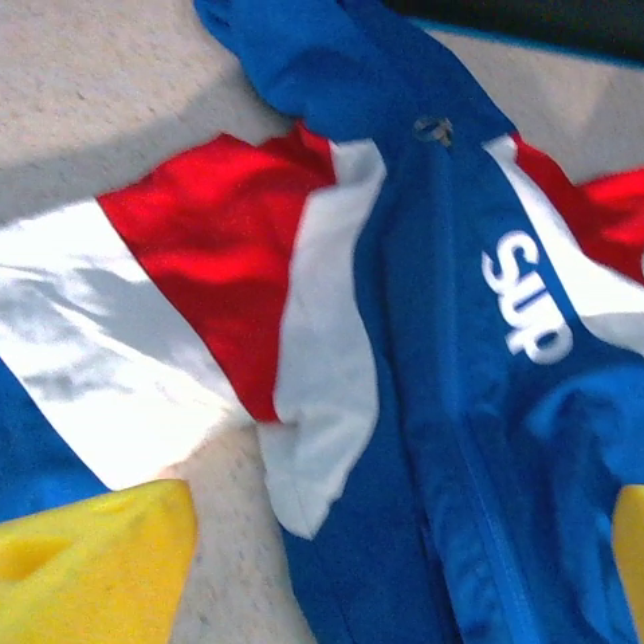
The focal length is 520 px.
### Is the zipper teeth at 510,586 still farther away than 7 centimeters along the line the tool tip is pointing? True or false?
true

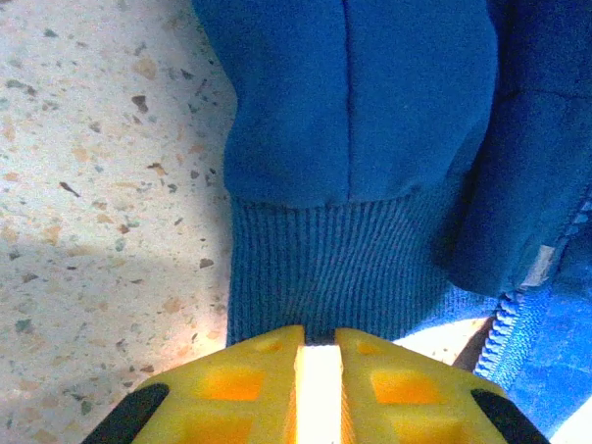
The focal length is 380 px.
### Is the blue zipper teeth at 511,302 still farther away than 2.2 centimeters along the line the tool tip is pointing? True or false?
false

